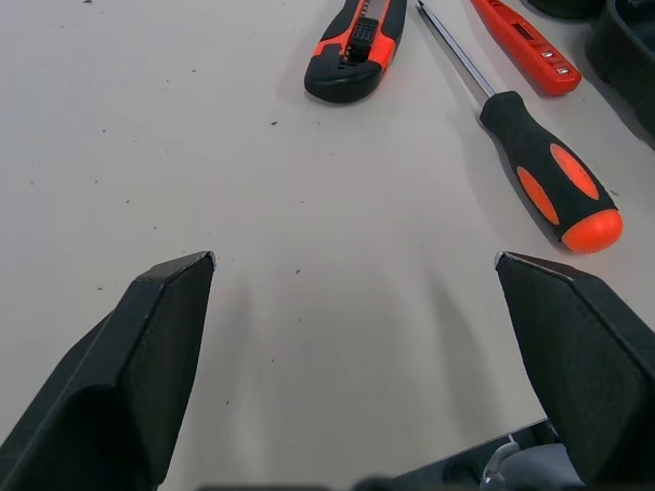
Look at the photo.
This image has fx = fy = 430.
**Distance from camera to the point at (180, 80) minus distance to the point at (235, 235): what is it?
(A) 3.8 centimetres (B) 13.0 centimetres (C) 7.0 centimetres (D) 2.0 centimetres**
(A) 3.8 centimetres

**Work out how far the point at (462, 382) is from the camera's viewpoint.
(A) 14.5 centimetres (B) 69.1 centimetres (C) 31.7 centimetres**
(A) 14.5 centimetres

**I'd like the distance from the camera to the point at (401, 334).
(A) 15.2 centimetres (B) 1.9 centimetres (C) 3.8 centimetres (D) 7.6 centimetres**
(A) 15.2 centimetres

**From the camera's point of view, is the point at (573, 170) more than 26 centimetres away?
(A) No (B) Yes**
(A) No

**Compute the norm of the vector from the point at (462, 382) to the point at (180, 80).
(A) 68.2 centimetres (B) 9.3 centimetres (C) 35.2 centimetres (D) 18.1 centimetres**
(D) 18.1 centimetres

**What distance separates the point at (468, 360) from the camera?
(A) 21.3 centimetres (B) 14.8 centimetres**
(B) 14.8 centimetres

